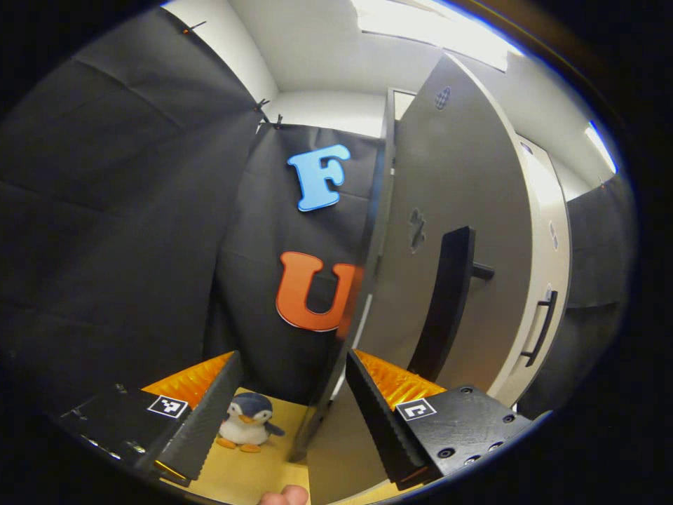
If I'm looking through this camera, how far away is the spot at column 303, row 130?
A) 1104 mm
B) 2064 mm
Answer: A
How long would a straight line from the spot at column 281, row 341 to the spot at column 261, row 292 be?
A) 1473 mm
B) 464 mm
C) 261 mm
D) 827 mm
Answer: C
What's the length of the vector from the spot at column 172, row 248 to the spot at column 303, row 130?
A) 710 mm
B) 995 mm
C) 1393 mm
D) 507 mm
Answer: B
How far back from the lens is the spot at column 172, row 248?
A) 621 mm
B) 351 mm
Answer: A
What's the distance to the spot at column 196, row 299 from the camera position?
A) 1165 mm
B) 743 mm
Answer: B
Along the viewing direction, how far away is the spot at column 261, row 292?
A) 896 mm
B) 477 mm
Answer: A
